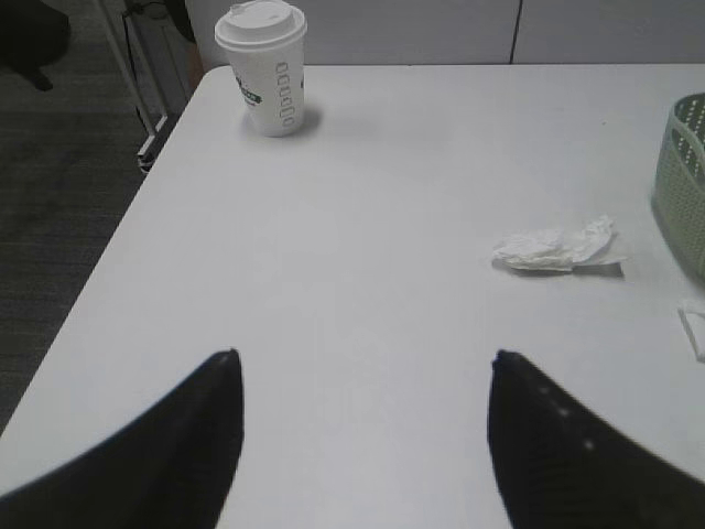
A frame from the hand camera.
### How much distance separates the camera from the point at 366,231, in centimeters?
49.3 cm or so.

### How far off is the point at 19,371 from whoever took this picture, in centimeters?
Maybe 117.2 cm.

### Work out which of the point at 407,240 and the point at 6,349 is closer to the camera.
The point at 407,240 is closer.

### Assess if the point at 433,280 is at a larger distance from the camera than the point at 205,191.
No

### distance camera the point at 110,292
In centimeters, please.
Approximately 45.4 cm.

